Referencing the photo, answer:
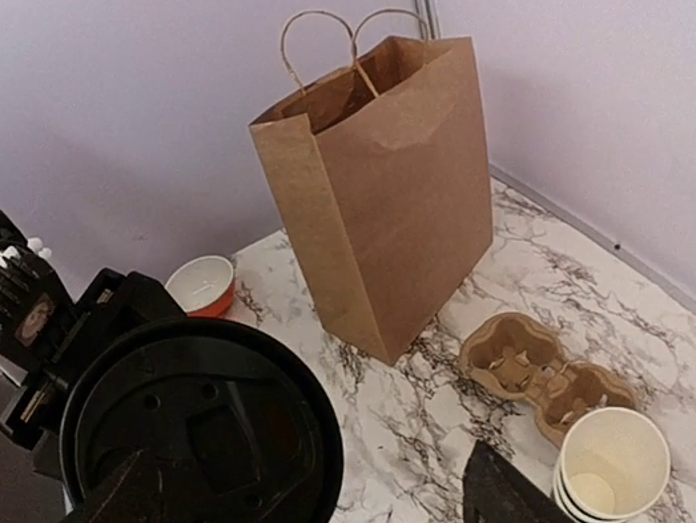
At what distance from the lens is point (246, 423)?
118 mm

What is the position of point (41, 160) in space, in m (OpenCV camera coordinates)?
(-0.473, -0.155, 0.590)

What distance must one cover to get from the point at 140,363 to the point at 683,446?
1.729 feet

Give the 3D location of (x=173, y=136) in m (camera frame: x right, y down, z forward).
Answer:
(-0.280, -0.202, 0.685)

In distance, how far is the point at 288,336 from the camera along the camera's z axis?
0.626 m

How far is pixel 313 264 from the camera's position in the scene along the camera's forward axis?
1.683ft

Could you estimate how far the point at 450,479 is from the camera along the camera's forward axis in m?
0.432

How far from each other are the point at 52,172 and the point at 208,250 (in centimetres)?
31.8

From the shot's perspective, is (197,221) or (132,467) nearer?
(132,467)

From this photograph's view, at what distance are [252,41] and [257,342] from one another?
672mm

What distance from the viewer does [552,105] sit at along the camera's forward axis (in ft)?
2.062

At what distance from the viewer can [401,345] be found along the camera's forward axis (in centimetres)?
55.5

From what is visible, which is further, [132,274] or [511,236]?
[511,236]

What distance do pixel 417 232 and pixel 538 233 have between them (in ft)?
0.901

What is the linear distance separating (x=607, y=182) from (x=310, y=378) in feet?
2.076

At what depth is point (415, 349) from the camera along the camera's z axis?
56.7 centimetres

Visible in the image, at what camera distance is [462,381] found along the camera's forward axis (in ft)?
1.694

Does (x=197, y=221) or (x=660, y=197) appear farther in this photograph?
(x=197, y=221)

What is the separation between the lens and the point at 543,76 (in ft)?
2.023

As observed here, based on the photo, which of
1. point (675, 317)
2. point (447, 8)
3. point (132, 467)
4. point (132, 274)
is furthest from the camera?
point (447, 8)

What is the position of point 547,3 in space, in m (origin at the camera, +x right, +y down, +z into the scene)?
(0.286, -0.353, 0.530)

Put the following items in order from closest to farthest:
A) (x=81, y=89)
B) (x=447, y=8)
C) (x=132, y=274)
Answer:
1. (x=132, y=274)
2. (x=81, y=89)
3. (x=447, y=8)

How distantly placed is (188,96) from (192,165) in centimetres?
11.9
